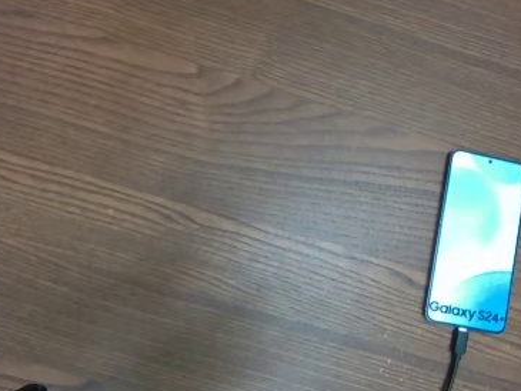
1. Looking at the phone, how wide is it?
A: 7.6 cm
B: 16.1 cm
A
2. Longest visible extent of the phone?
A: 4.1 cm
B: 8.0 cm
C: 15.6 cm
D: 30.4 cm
C
